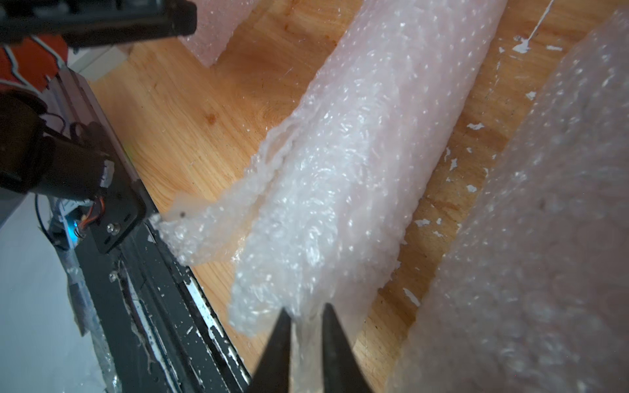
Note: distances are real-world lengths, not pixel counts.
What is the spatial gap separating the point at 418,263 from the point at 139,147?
1.165 feet

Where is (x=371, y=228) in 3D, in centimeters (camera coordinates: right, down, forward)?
(2.9, 1.5, 10.1)

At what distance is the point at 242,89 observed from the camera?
0.269 meters

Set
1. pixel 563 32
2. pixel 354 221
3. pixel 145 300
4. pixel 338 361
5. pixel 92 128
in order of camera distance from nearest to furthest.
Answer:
pixel 338 361, pixel 354 221, pixel 563 32, pixel 145 300, pixel 92 128

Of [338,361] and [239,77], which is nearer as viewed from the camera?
[338,361]

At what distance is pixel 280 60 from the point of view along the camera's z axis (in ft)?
0.862

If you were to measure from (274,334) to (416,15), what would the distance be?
0.518ft

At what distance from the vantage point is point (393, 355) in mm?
158

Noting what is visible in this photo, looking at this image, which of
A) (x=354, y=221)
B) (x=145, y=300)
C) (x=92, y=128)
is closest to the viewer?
(x=354, y=221)

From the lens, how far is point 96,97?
360mm

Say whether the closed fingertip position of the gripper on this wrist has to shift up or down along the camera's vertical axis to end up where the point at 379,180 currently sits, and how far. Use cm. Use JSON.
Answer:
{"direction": "up", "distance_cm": 5.6}

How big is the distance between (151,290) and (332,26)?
338 mm

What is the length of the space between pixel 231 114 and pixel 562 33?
315 mm

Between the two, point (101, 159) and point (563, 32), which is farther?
point (101, 159)

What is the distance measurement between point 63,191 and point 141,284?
13.5cm

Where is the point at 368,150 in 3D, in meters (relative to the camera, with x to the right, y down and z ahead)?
(0.028, -0.018, 0.103)

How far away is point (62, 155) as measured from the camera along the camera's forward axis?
24.1cm

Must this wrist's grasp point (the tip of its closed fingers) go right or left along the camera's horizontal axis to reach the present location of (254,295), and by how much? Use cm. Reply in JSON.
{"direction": "left", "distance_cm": 2.7}

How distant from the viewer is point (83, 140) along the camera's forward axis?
33.2 cm

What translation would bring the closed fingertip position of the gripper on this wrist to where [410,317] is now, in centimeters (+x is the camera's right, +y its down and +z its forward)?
(7.4, 3.5, 6.6)

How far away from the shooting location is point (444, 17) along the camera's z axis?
0.117m

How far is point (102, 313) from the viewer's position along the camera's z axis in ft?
0.803

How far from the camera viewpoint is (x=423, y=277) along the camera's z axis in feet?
0.540

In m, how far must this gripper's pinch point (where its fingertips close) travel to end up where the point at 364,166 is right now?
0.067

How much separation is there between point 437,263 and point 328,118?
0.131m

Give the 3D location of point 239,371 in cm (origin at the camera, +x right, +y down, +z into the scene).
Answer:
(-5.9, 14.2, 18.7)
